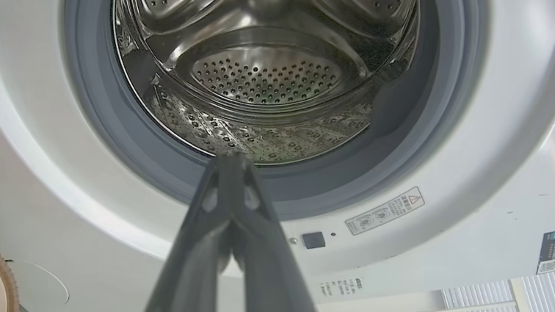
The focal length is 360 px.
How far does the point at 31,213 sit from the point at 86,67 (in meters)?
0.198

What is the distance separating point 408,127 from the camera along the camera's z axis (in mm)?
346

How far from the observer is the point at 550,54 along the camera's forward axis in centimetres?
29.5

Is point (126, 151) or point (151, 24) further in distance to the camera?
point (151, 24)

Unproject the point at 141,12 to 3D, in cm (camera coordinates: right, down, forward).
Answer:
(-25.4, -26.8, 64.7)

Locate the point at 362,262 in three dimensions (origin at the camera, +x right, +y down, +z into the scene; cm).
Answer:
(9.3, 11.9, 42.3)

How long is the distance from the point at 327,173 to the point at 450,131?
0.129 metres

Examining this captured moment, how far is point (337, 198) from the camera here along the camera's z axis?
389mm

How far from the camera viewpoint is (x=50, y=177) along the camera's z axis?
36.4cm

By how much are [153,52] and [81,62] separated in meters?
0.401

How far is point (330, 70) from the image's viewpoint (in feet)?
2.391

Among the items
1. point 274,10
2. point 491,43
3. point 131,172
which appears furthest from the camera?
point 274,10

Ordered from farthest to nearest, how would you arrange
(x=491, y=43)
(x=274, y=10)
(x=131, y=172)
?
(x=274, y=10) > (x=131, y=172) > (x=491, y=43)

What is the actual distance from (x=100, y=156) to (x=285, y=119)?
45.2 cm

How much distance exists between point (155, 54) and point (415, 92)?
0.521 meters

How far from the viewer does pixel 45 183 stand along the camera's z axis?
1.185 feet

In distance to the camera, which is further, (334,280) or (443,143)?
(334,280)

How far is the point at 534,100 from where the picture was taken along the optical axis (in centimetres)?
31.7

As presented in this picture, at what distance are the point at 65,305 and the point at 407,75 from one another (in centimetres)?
53.7

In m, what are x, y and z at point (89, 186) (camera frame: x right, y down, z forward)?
(-0.210, 0.034, 0.386)

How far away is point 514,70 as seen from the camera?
12.05 inches

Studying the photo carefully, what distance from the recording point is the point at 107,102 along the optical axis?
33.2cm

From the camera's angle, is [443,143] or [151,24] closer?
[443,143]
